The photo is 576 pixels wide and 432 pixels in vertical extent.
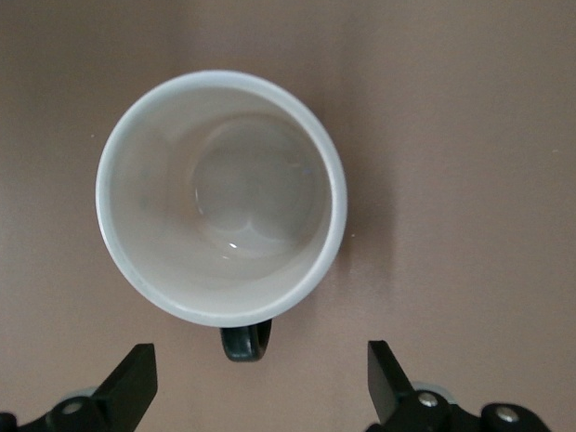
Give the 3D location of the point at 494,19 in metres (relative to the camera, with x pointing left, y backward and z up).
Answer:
(-0.113, -0.195, 0.108)

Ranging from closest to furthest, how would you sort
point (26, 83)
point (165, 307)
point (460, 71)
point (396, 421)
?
point (396, 421) → point (165, 307) → point (460, 71) → point (26, 83)

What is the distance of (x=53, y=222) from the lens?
232 mm

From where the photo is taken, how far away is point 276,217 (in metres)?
0.22

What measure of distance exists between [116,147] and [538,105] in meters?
0.22

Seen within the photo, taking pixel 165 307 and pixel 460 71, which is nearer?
pixel 165 307

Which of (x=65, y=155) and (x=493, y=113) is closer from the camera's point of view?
(x=493, y=113)

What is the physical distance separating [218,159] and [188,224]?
0.142 ft

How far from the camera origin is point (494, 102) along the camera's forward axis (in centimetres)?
20.1

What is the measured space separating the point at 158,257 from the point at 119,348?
0.395 ft

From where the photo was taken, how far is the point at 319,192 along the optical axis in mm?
215

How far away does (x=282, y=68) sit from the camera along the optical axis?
207 millimetres

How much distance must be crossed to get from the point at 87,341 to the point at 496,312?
26.5cm

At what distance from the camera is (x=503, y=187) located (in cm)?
20.6

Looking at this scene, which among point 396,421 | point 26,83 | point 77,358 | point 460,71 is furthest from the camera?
point 77,358

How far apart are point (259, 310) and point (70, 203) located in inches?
6.51

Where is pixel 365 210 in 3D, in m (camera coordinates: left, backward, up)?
(-0.046, -0.215, 0.003)

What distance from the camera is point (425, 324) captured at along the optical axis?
0.22 m

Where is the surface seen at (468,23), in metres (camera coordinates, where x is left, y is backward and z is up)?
(-0.099, -0.196, 0.106)

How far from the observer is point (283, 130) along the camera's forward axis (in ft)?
0.70

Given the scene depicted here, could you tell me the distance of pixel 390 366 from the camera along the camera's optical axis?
12.5 cm

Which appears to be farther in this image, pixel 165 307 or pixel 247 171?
pixel 247 171

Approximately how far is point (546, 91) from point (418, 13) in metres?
0.08
